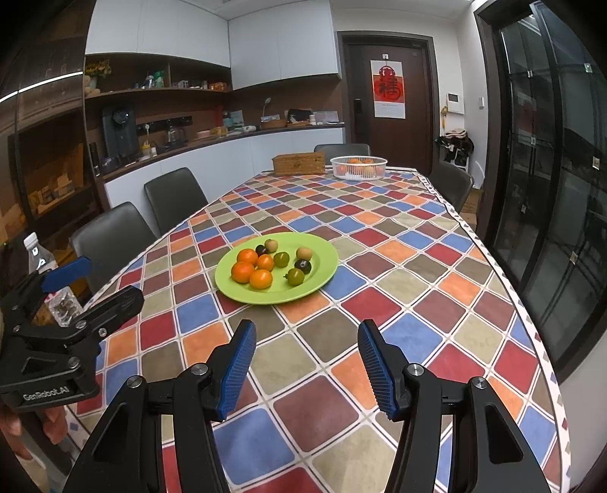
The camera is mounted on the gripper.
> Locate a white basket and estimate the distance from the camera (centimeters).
(359, 167), 92.0 cm
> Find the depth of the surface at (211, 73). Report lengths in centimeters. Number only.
156.3
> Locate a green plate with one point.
(323, 273)
